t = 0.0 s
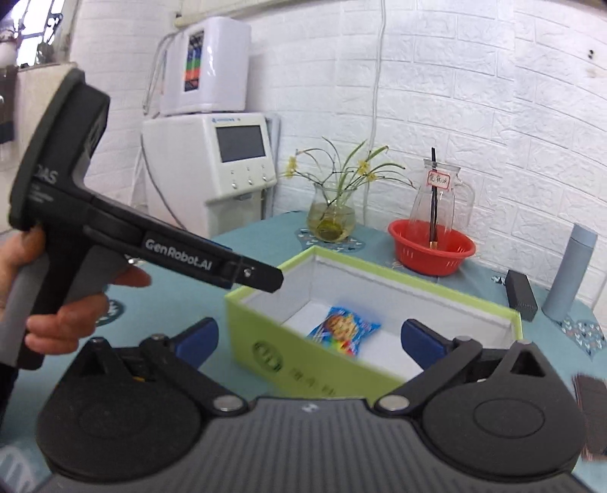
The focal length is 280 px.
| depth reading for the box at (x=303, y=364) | 22.3 cm. |
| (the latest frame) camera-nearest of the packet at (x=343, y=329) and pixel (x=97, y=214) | Pixel (x=97, y=214). |
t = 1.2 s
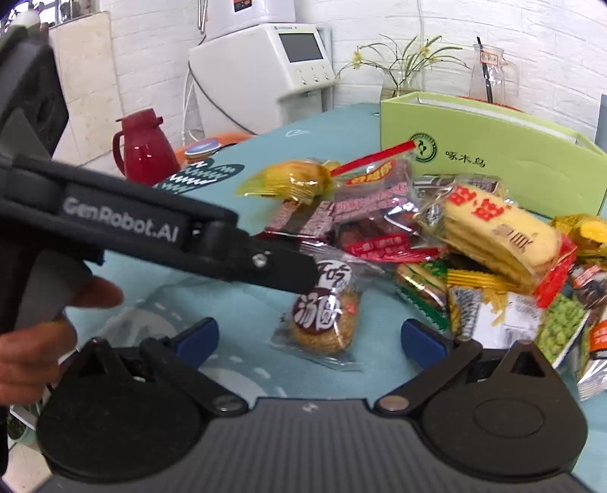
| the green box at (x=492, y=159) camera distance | 23.7 cm. |
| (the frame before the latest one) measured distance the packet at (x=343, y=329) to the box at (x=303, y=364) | 10.3 cm. |
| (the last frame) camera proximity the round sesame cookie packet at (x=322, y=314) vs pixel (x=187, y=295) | The round sesame cookie packet at (x=322, y=314). |
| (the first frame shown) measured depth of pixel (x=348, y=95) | 61.9 cm. |
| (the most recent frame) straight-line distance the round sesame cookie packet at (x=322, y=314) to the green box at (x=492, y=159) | 24.1 cm. |
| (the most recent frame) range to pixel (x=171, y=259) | 7.0 cm. |
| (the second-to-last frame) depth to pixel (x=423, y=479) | 3.3 cm. |
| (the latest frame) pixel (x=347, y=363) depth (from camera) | 14.3 cm. |
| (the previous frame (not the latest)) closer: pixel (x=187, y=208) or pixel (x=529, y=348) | Pixel (x=529, y=348). |
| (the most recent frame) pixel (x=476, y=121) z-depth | 22.6 cm. |
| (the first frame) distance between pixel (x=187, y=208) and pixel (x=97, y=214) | 70.5 cm. |
